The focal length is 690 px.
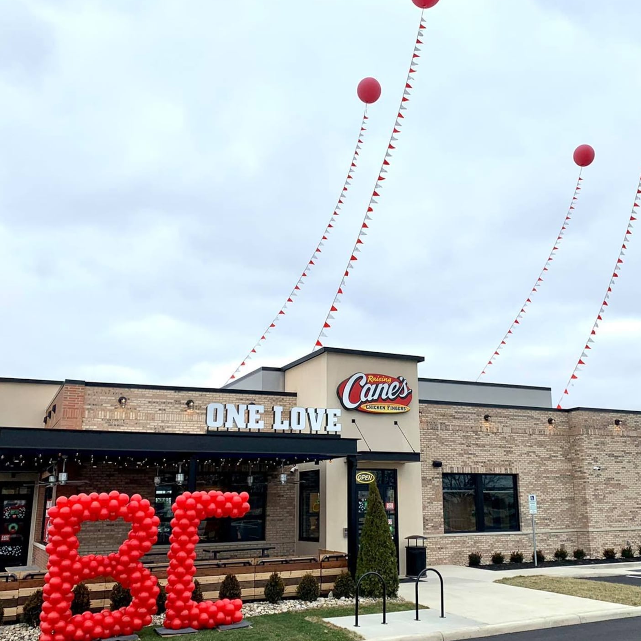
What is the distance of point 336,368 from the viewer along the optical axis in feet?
66.1

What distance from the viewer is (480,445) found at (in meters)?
23.8

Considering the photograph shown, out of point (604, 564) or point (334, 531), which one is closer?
point (334, 531)

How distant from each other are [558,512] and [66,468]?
55.5 ft

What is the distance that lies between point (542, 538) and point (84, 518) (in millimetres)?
17649

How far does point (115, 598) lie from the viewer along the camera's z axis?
13023 mm

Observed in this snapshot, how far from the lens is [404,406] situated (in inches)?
822

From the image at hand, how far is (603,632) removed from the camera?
12133 mm

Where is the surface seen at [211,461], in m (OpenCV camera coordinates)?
(-3.04, 3.94, 19.12)

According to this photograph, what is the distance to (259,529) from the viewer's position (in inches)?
786

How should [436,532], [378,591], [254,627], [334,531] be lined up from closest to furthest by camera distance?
[254,627]
[378,591]
[334,531]
[436,532]

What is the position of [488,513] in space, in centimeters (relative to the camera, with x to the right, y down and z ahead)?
(581, 667, 2353)

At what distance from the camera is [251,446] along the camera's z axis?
15.6m

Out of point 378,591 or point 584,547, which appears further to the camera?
point 584,547

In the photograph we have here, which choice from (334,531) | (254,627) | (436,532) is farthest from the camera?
(436,532)

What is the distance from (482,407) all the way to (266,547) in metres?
9.27

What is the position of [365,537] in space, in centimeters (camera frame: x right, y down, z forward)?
(102, 494, 1555)

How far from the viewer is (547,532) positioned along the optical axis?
79.4 feet

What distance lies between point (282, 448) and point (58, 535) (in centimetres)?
567

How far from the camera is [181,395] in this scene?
66.4 ft

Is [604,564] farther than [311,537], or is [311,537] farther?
[604,564]

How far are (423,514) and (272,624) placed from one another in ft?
34.3

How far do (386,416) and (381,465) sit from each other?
1.45m
